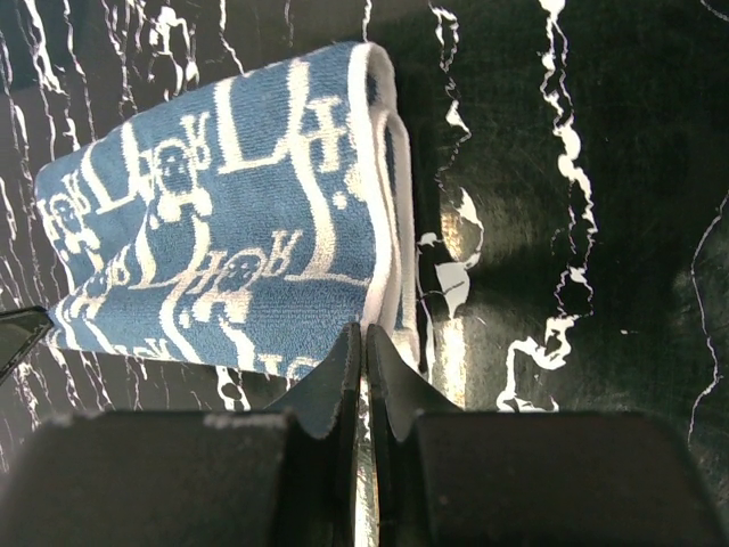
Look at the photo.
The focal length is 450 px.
Question: Is the gap between the camera and point (49, 301) smaller than 0.5 m? True or false?
Answer: true

Question: Find the depth of point (477, 243). Roughly is fine.
Answer: 0.17 m

Question: What's the camera's distance to point (695, 397)? Roughly is fine.
Answer: 0.14 m

Question: What is the depth value of point (254, 253)? Roughly is fine.
Answer: 0.19 m

Question: What distance is point (554, 122) from the camera at? Roughly is fine.
Answer: 0.15 m

Question: Pick the farther one: point (395, 236) or point (296, 35).
Answer: point (296, 35)

